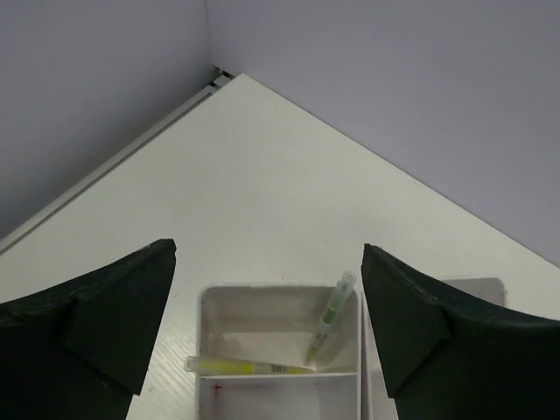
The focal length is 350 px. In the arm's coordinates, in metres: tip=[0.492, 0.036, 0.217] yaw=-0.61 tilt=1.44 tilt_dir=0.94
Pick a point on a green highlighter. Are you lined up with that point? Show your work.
Green highlighter: pixel (345, 286)
Where the gripper would land if it went straight down: (253, 300)
Gap right in the image ≈ 0.054 m
Gap up in the image ≈ 0.008 m
Image right, in the arm's axes = (cos(yaw), sin(yaw)) = (cos(-0.61), sin(-0.61)) = (0.820, -0.573)
Image up, in the arm's axes = (-sin(yaw), cos(yaw)) = (0.573, 0.820)
Move = gap right × image right + gap up × image up = 0.054 × (0.820, -0.573) + 0.008 × (0.573, 0.820) = (0.049, -0.024) m
New position = tip + move = (0.492, 0.036) + (0.049, -0.024) = (0.541, 0.012) m
Distance to move = √(0.049² + (-0.024)²) = 0.055 m
Lined up (within 0.02 m)? 0.055 ≥ 0.02, so no
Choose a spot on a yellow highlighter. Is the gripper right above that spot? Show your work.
Yellow highlighter: pixel (206, 367)
Where the gripper would land if it went straight down: (253, 300)
Gap right in the image ≈ -0.024 m
Gap up in the image ≈ -0.037 m
Image right, in the arm's axes = (cos(yaw), sin(yaw)) = (cos(-0.61), sin(-0.61)) = (0.820, -0.573)
Image up, in the arm's axes = (-sin(yaw), cos(yaw)) = (0.573, 0.820)
Move = gap right × image right + gap up × image up = -0.024 × (0.820, -0.573) + (-0.037) × (0.573, 0.820) = (-0.041, -0.017) m
New position = tip + move = (0.492, 0.036) + (-0.041, -0.017) = (0.451, 0.019) m
Distance to move = √((-0.041)² + (-0.017)²) = 0.044 m
Lined up (within 0.02 m)? 0.044 ≥ 0.02, so no
